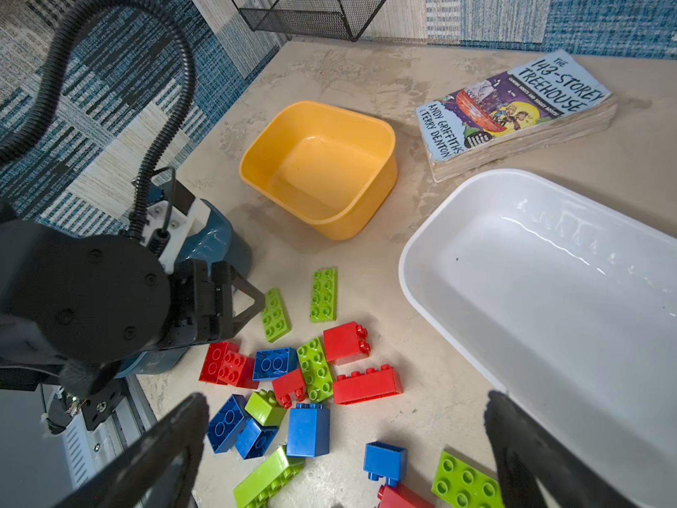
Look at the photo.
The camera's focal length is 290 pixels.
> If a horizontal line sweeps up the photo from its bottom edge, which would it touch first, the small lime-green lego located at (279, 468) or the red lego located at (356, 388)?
the small lime-green lego
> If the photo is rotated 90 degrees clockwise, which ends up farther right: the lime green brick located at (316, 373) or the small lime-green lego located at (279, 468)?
the lime green brick
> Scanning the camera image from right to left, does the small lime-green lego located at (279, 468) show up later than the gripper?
yes
